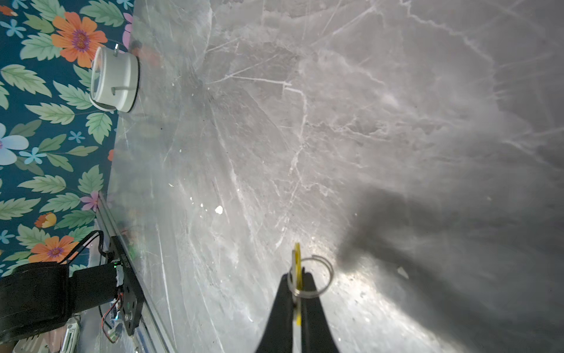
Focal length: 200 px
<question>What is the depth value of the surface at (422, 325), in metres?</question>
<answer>Approx. 0.102 m</answer>
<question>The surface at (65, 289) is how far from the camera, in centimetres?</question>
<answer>Approx. 30.5 cm</answer>
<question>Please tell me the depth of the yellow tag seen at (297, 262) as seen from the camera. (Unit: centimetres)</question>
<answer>Approx. 9.7 cm</answer>
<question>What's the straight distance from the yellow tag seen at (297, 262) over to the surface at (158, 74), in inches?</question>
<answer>Approx. 15.5 in</answer>
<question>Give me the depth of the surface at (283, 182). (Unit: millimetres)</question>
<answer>Approx. 161 mm</answer>
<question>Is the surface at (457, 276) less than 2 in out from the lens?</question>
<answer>Nope</answer>
